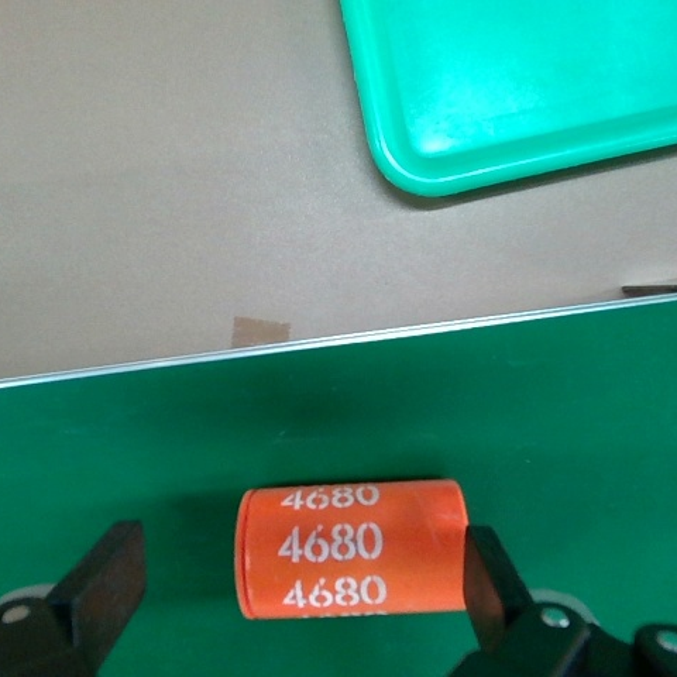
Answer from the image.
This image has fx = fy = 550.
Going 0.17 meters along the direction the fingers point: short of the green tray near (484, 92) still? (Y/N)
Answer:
N
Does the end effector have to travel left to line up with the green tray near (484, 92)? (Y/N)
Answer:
N
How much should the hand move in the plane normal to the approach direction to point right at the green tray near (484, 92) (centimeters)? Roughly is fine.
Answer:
right 8 centimeters, up 17 centimeters
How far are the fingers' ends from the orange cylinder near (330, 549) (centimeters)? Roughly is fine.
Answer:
about 2 centimeters
